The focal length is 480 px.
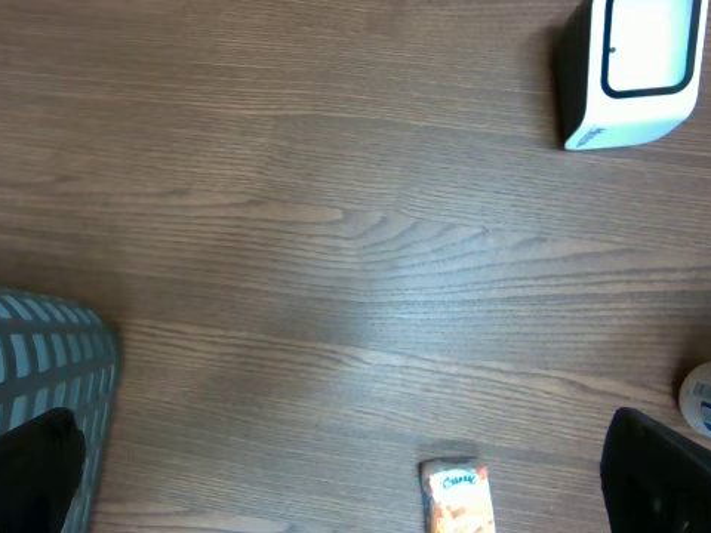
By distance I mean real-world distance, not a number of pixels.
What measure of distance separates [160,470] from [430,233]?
0.326m

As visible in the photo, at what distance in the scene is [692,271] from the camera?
46.0 cm

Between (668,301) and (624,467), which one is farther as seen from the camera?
(668,301)

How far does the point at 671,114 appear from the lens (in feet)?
1.332

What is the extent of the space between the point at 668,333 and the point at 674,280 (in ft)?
0.160

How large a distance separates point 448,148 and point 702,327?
28.1cm

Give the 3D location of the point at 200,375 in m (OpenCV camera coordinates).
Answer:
(-0.141, 0.099, 0.428)

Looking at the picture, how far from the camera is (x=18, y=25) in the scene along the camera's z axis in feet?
1.453

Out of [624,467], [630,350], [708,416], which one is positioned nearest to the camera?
[624,467]

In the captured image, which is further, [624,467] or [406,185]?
[406,185]

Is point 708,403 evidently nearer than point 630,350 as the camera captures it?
Yes

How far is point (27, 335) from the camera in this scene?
260 millimetres

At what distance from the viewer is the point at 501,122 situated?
461 millimetres

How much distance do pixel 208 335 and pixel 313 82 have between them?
10.11 inches

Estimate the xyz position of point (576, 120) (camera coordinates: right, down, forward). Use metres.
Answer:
(0.187, -0.124, 0.423)

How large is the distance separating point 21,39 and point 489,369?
546 millimetres

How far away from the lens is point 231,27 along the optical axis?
17.87 inches

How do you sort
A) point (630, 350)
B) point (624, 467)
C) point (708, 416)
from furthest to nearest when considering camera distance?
point (630, 350), point (708, 416), point (624, 467)

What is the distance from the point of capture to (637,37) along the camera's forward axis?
0.392 metres

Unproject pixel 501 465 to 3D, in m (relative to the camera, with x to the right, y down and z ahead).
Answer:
(0.129, 0.177, 0.437)

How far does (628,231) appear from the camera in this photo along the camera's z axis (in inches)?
18.09

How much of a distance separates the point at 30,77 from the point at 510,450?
1.871 feet

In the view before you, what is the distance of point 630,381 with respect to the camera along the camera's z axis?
0.449m
